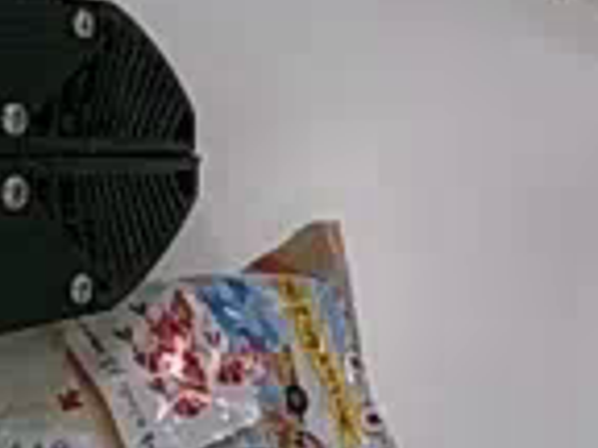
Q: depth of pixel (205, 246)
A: Somewhere near 11.0 inches.
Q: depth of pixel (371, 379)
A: Somewhere near 11.5 inches.
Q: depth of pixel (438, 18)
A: Somewhere near 15.9 inches.
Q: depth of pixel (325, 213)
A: Somewhere near 12.3 inches.
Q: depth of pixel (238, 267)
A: Somewhere near 11.2 inches.
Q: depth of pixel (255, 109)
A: Somewhere near 12.4 inches.
